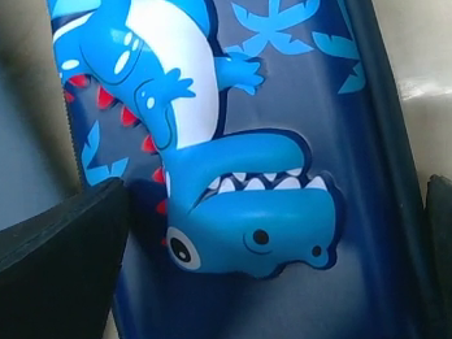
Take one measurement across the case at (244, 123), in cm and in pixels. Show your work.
Physical size ≈ 9.6 cm
Edge pixels: (78, 160), (395, 90)
Size in pixels = √((395 − 78)² + (160 − 90)²) = 325 px
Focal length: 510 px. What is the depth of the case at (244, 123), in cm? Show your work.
Depth = focal length × physical size ÷ size in pixels = 510 × 9.6 ÷ 325 = 15.1 cm
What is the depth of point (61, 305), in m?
0.104
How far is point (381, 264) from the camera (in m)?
0.127
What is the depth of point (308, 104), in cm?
13.1
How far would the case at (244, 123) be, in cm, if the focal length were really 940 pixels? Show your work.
Depth = focal length × physical size ÷ size in pixels = 940 × 9.6 ÷ 325 = 27.8 cm
